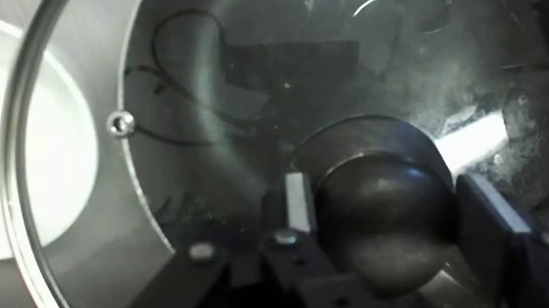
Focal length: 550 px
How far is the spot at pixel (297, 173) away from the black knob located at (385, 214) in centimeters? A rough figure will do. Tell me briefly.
The distance is about 3 cm.
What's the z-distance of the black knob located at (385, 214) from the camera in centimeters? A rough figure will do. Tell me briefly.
Its depth is about 15 cm.
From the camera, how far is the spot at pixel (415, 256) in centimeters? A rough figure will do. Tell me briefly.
About 16 cm.
